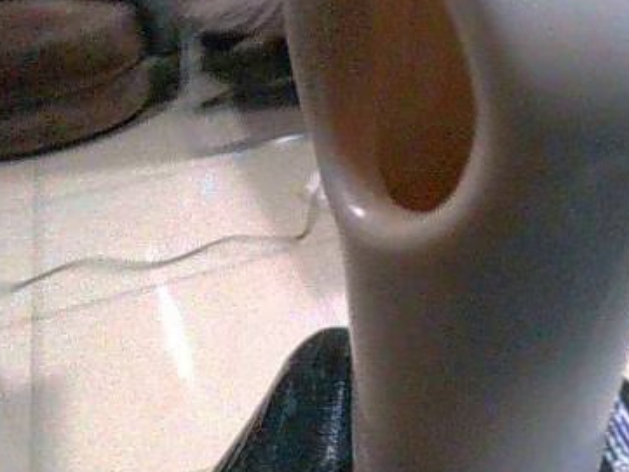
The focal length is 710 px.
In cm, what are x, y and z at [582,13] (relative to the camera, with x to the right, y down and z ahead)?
(1.9, -1.5, 4.9)

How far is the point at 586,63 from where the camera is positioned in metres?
0.05

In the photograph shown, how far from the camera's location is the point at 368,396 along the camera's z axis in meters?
0.06

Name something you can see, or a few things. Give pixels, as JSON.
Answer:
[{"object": "broom", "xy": [513, 223]}]

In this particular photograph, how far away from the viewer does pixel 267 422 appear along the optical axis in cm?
6.7

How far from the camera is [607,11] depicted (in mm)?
49

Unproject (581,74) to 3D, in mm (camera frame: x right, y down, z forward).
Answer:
(19, -11, 49)

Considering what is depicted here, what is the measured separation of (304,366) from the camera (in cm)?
7.3

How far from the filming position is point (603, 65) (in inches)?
1.93

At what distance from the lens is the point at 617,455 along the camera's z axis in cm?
6.0

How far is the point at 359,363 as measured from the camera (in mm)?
56
